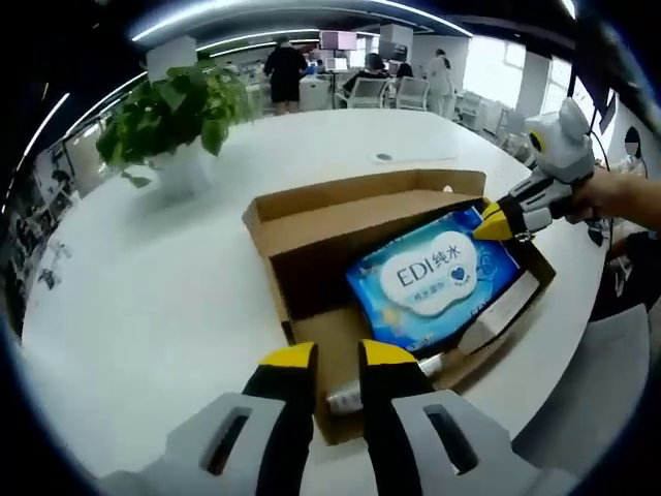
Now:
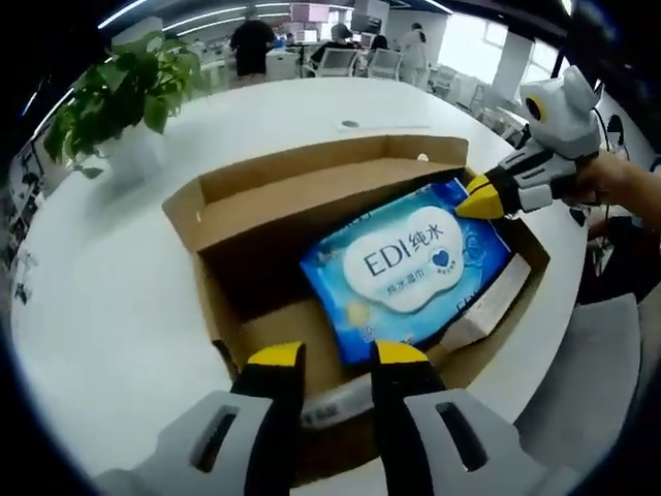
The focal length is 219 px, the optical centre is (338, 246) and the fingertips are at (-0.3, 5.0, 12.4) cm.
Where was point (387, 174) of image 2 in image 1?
[417, 204]
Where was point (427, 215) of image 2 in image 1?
[447, 238]
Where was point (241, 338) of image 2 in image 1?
[297, 330]
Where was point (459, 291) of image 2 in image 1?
[472, 301]
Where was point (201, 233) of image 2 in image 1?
[268, 244]
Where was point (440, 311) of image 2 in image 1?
[456, 316]
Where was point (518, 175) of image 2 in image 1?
[524, 201]
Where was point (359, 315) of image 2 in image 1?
[391, 317]
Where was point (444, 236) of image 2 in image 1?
[461, 255]
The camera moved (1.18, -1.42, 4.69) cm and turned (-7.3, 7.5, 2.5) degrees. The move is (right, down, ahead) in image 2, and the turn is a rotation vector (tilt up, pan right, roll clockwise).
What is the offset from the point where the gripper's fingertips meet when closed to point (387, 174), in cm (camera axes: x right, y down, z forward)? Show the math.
Match in image 1: (417, 204)
Lens distortion: small
With the camera's turn undone = (417, 204) rotated by (7.3, -7.5, -2.5) degrees = (385, 174)
Shift in x = 385 - 387 = -2 px, too small to triangulate
Depth ≈ 21.5 cm
Right of the camera ≈ 5.1 cm
Down from the camera ≈ -7.5 cm
Offset = (right, down, depth) - fingertips = (5.1, -7.5, 21.5) - (-0.3, 5.0, 12.4) = (5.4, -12.5, 9.1) cm
Between the fingers? no
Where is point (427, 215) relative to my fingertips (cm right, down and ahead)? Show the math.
Match in image 1: (447, 238)
Lens distortion: too large to triangulate
Depth ≈ 18.5 cm
Right of the camera ≈ 8.0 cm
Down from the camera ≈ -2.8 cm
Offset = (right, down, depth) - fingertips = (8.0, -2.8, 18.5) - (-0.3, 5.0, 12.4) = (8.3, -7.8, 6.1) cm
Between the fingers? no
